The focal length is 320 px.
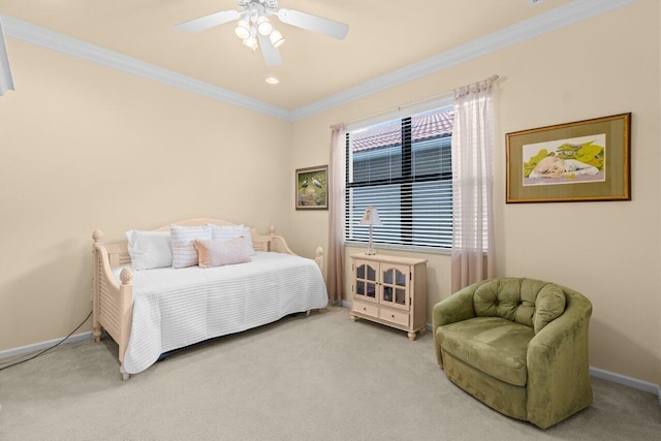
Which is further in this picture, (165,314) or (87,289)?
(87,289)

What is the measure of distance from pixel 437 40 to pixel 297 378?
9.95 feet

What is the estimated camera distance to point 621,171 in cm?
221

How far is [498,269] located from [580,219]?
2.34 ft

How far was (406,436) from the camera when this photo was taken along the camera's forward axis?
5.58ft

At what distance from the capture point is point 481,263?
9.17 feet

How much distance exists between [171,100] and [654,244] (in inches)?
175

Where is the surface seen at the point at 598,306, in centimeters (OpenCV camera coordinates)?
(196, 63, 233)

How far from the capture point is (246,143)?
14.0ft

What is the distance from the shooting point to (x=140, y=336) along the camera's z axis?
7.52 ft

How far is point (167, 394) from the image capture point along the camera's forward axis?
2090mm

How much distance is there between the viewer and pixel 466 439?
5.51 ft

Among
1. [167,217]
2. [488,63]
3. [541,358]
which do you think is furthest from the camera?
[167,217]

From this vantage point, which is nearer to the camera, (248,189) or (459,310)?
(459,310)

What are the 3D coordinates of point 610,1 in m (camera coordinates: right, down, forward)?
(1.98, -1.55, 2.25)

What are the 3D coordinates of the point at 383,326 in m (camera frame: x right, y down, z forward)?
(0.56, 1.12, 3.37)

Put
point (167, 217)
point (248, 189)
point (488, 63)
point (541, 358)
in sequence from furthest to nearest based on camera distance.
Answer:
point (248, 189) > point (167, 217) > point (488, 63) > point (541, 358)

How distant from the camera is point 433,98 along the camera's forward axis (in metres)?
3.22

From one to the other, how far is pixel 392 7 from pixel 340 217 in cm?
233

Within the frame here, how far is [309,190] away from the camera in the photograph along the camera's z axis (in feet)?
14.8

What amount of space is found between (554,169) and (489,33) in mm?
1295

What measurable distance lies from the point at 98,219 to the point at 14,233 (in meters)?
0.58

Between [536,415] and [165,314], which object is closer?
[536,415]
